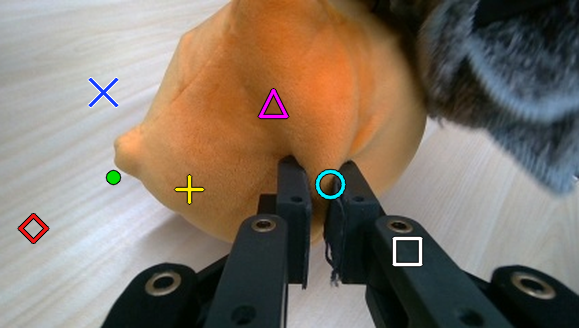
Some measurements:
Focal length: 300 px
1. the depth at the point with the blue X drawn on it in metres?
The distance from the camera to the point with the blue X drawn on it is 0.212 meters.
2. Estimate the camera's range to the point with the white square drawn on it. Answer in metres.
Relative to the camera, the point with the white square drawn on it sits at a depth of 0.061 meters.
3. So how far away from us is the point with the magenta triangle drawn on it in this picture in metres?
The point with the magenta triangle drawn on it sits 0.089 meters from the camera.
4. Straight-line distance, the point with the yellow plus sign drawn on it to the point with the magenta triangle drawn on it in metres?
The straight-line distance between the point with the yellow plus sign drawn on it and the point with the magenta triangle drawn on it is 0.045 meters.
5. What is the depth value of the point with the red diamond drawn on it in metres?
Measured from the camera, the point with the red diamond drawn on it is 0.150 meters away.
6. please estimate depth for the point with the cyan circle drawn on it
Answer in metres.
The z-distance from the camera to the point with the cyan circle drawn on it is 0.094 meters.
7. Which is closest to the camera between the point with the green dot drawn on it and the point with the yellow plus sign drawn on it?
Between the point with the green dot drawn on it and the point with the yellow plus sign drawn on it, the one more in the foreground is the point with the yellow plus sign drawn on it.
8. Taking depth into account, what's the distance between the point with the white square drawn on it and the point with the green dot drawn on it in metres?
The distance of the point with the white square drawn on it from the point with the green dot drawn on it is about 0.174 meters.
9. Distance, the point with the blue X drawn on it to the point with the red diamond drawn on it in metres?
The straight-line distance between the point with the blue X drawn on it and the point with the red diamond drawn on it is 0.104 meters.
